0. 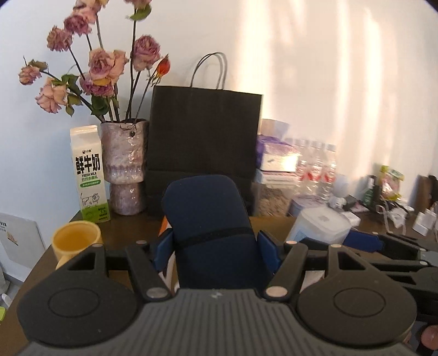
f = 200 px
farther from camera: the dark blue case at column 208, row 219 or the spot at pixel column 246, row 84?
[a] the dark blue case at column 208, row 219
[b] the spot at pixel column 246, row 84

[b] the spot at pixel column 246, row 84

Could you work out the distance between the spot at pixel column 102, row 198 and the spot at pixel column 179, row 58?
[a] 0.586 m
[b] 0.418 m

[b] 0.418 m

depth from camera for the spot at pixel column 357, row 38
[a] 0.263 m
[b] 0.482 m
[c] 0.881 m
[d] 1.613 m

[b] 0.482 m

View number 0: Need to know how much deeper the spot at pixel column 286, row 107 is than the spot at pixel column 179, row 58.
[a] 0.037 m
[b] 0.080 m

[b] 0.080 m

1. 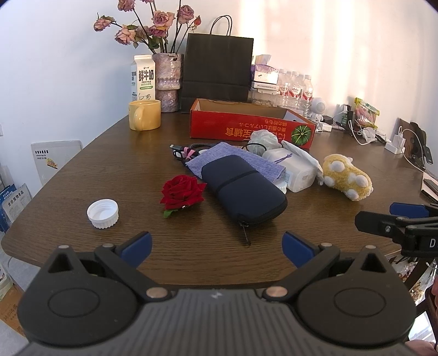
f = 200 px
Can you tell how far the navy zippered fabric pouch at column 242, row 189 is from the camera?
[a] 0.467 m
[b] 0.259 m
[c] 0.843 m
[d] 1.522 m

[b] 0.259 m

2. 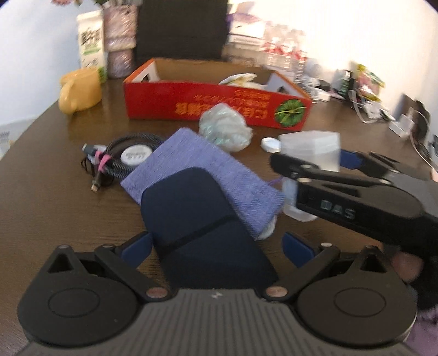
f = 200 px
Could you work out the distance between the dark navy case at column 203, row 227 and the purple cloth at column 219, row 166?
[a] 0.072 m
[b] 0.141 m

[a] 0.072 m

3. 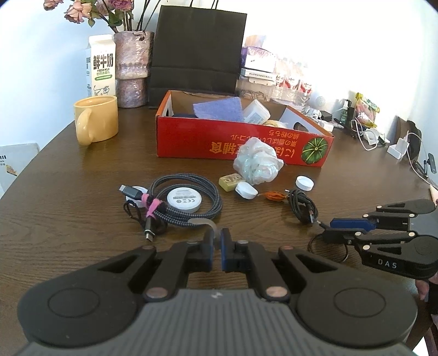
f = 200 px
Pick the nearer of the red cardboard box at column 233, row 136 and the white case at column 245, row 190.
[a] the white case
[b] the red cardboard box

[a] the white case

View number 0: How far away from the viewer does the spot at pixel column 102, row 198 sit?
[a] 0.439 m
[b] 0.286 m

[a] 0.439 m

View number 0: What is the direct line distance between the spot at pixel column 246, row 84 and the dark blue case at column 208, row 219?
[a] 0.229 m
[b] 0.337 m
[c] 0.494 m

[c] 0.494 m

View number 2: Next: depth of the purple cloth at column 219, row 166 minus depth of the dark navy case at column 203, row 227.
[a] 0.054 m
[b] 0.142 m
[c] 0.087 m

[a] 0.054 m

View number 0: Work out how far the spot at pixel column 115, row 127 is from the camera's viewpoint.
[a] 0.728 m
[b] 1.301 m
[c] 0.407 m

[c] 0.407 m

